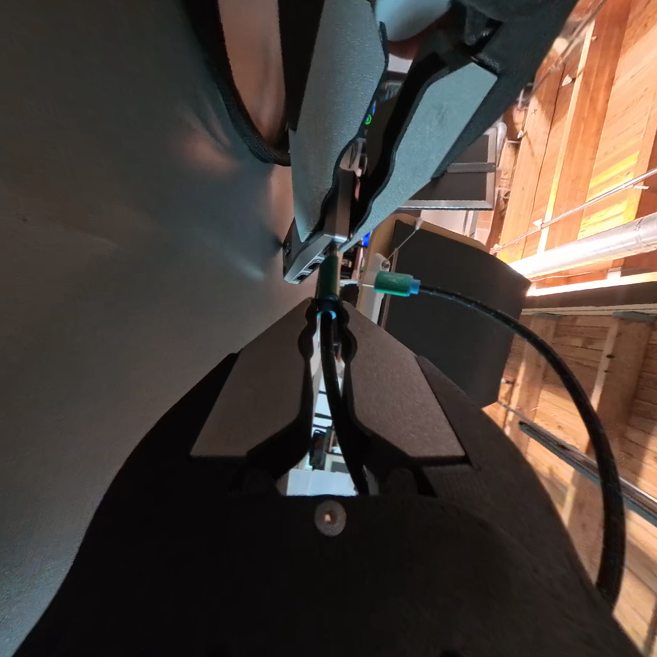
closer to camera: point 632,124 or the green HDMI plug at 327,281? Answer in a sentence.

Out of point 632,124 and the green HDMI plug at 327,281, closest to the camera is the green HDMI plug at 327,281.

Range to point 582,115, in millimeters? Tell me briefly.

In camera coordinates, point 582,115 has a depth of 3611 mm.

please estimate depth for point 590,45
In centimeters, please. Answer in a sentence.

Relative to the camera, point 590,45 sits at a depth of 355.2 cm.

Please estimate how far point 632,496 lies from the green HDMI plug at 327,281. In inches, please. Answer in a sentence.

The green HDMI plug at 327,281 lies at a distance from point 632,496 of about 128.3 in.

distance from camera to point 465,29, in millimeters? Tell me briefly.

The distance between the lens and point 465,29 is 91 mm.

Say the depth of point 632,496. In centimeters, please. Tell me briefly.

In camera coordinates, point 632,496 has a depth of 207.6 cm.

